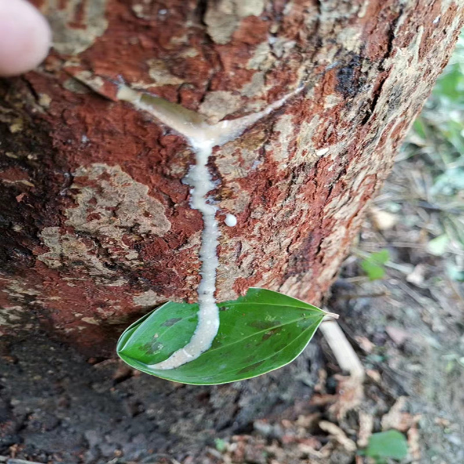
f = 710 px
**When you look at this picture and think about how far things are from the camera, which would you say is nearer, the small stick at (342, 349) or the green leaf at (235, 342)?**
green leaf

